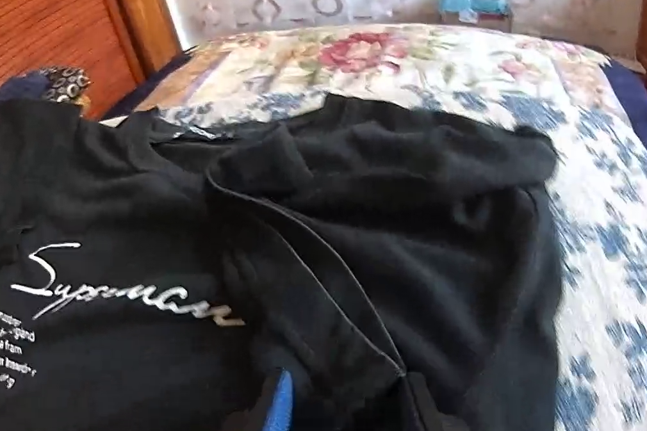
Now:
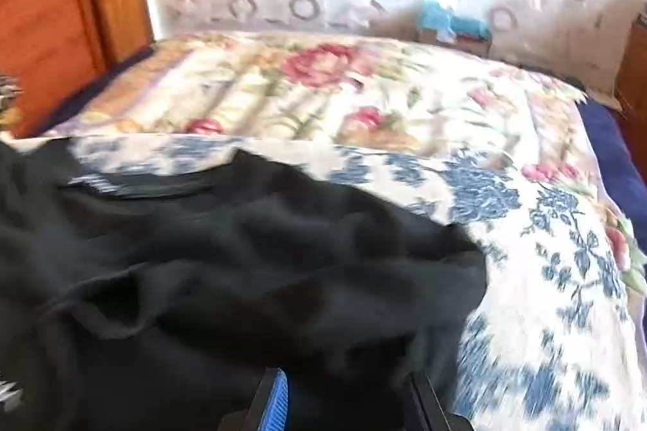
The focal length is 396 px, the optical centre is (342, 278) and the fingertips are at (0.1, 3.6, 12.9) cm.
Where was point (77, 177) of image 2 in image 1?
[176, 133]
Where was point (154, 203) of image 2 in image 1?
[266, 135]
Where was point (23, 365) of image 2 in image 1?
[148, 276]
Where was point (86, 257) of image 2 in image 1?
[203, 183]
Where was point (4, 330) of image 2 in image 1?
[122, 255]
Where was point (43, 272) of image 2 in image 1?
[157, 203]
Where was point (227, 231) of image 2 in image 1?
[339, 147]
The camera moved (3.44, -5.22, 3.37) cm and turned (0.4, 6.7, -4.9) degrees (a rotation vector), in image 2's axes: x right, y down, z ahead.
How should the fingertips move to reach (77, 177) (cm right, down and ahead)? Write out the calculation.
Match in image 1: (176, 133)
Lens distortion: noticeable, but triangulation still works here
Without the rotation = (176, 133) rotated by (-0.4, -6.7, 4.9) degrees = (133, 112)
Parallax in y = 112 - 177 = -65 px
Pixels from centre = 112 - 278 = -166 px
Depth = (focal length * move down - pixels from centre * move ahead) / parallax = (396 * (-5.22) - (-166) * 3.37) / (-65) = (-2067.12 - (-559.42)) / (-65) = -1507.7 / (-65) = 23.2 cm
Right of the camera ~ -19.1 cm
Down from the camera ~ -7.3 cm
Offset = (right, down, depth) - fingertips = (-19.1, -7.3, 23.2) - (0.1, 3.6, 12.9) = (-19.2, -10.9, 10.3) cm
Between the fingers? no
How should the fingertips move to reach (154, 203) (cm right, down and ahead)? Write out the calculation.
Match in image 1: (266, 135)
Lens distortion: too large to triangulate
Depth by eye ~ 19.7 cm
Right of the camera ~ -10.3 cm
Down from the camera ~ -4.1 cm
Offset = (right, down, depth) - fingertips = (-10.3, -4.1, 19.7) - (0.1, 3.6, 12.9) = (-10.4, -7.7, 6.8) cm
Between the fingers? no
